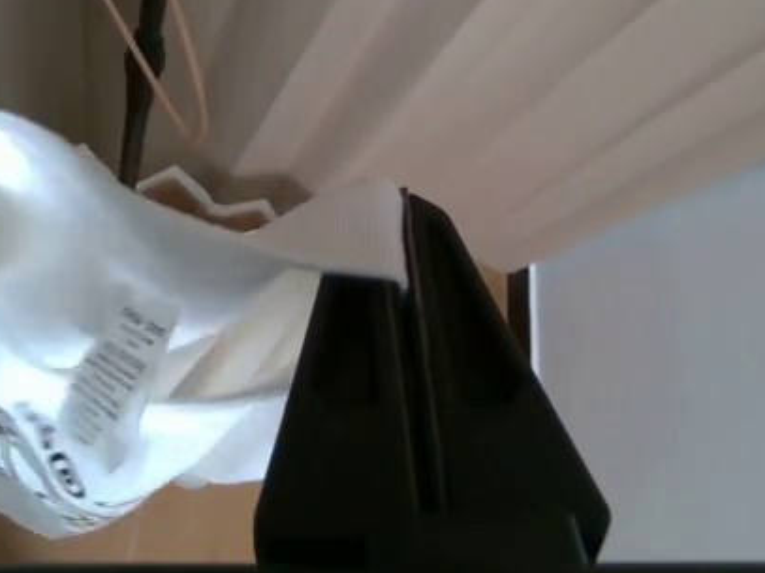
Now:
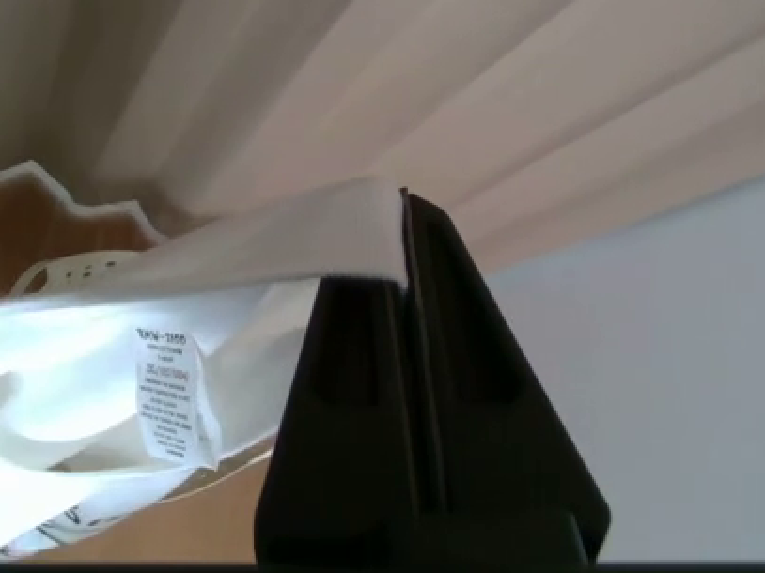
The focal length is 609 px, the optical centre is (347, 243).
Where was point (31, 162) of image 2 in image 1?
[174, 167]
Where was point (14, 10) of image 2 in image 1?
[183, 26]
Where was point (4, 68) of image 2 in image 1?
[167, 80]
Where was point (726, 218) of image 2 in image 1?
out of view
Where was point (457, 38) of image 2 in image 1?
[590, 1]
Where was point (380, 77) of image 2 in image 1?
[513, 48]
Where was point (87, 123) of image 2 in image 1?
[232, 124]
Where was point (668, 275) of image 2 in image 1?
out of view
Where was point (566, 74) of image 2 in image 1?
[695, 23]
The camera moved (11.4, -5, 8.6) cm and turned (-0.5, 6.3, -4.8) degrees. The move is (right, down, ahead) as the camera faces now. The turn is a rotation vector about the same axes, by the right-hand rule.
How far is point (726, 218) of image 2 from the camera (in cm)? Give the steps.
Match in image 1: out of view, so can't triangulate
Depth by eye ≈ 86.0 cm
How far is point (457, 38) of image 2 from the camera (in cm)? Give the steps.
Match in image 1: (590, 1)
Lens distortion: small
Corrected for the turn = (590, 1) rotated by (0.5, -6.3, 4.8) degrees = (535, 22)
Disparity in x = 535 - 457 = 78 px
Pixels from centre = 535 - 347 = 188 px
Depth = (focal length · move right - pixels from centre · move ahead) / disparity = (609 · 11.4 - 188 · 8.6) / 78 = (6942.6 - 1616.8) / 78 = 5325.8 / 78 = 68.3 cm
